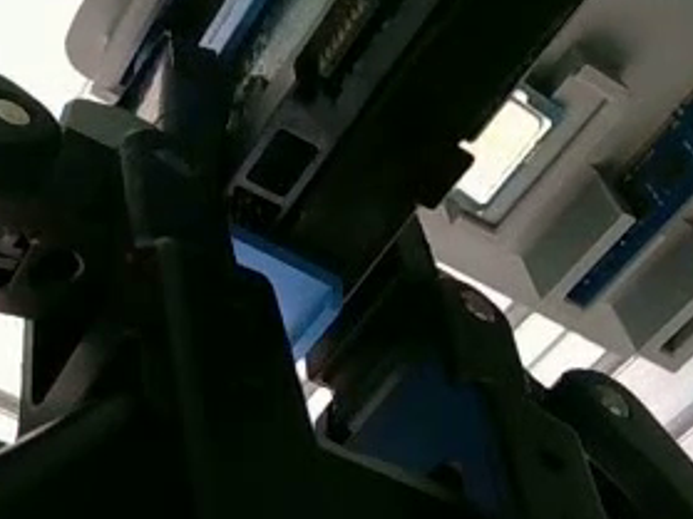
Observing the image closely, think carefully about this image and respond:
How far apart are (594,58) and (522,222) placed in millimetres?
50

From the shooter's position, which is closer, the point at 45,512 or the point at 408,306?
the point at 45,512

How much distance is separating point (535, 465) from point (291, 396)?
25mm

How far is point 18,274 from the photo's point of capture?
10.4 cm

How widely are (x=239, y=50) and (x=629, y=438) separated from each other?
0.255 feet

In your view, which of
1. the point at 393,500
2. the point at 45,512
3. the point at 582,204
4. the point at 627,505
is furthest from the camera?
the point at 582,204

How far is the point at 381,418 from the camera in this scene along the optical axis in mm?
121

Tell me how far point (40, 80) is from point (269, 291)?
0.649 feet

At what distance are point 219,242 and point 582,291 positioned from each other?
203 millimetres

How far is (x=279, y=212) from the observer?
12.0 centimetres

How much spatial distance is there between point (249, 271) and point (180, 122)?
0.038 metres

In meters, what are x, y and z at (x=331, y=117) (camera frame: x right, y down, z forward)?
(-0.002, -0.017, 0.116)

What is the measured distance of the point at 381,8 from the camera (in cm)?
11.4

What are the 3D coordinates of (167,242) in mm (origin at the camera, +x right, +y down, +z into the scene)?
(-17, -2, 95)

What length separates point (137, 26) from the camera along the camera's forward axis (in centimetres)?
24.3

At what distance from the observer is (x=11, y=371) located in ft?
1.073

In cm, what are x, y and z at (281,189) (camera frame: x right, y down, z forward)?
(-0.8, -0.8, 11.9)

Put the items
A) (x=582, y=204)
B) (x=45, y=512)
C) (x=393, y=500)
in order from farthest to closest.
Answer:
(x=582, y=204), (x=393, y=500), (x=45, y=512)

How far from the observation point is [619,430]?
4.63 inches

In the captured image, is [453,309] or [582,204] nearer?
[453,309]

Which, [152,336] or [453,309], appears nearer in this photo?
[152,336]

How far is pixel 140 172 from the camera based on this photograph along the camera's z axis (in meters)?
0.107

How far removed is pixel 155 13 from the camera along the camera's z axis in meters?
0.237
